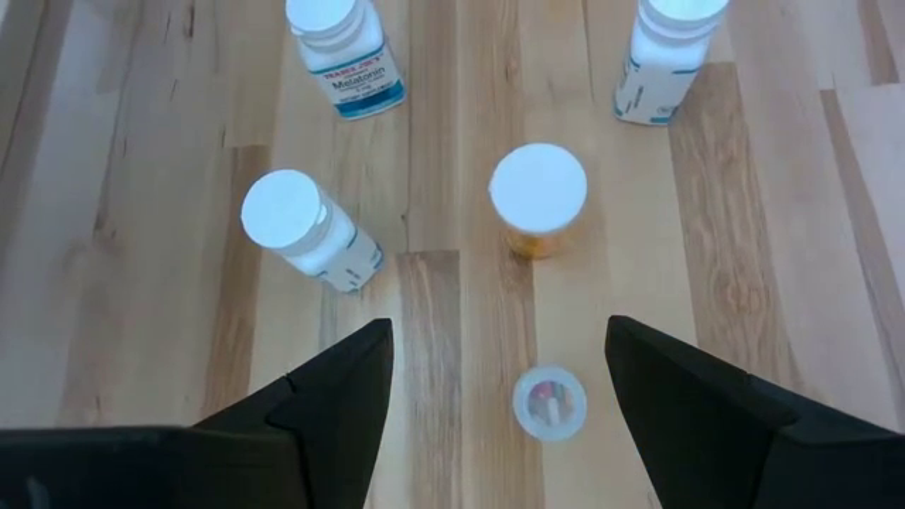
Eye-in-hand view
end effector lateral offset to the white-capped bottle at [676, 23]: Right by 3.6 in
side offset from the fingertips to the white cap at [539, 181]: Right by 1.1 in
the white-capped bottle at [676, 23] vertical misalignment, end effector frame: Up by 3.4 in
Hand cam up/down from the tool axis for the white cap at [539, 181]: Up
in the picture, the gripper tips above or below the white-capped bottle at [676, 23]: Below
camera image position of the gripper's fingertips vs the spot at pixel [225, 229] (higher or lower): Lower
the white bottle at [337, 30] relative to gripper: Left by 2.9 in; up by 3.4 in; forward by 6.7 in
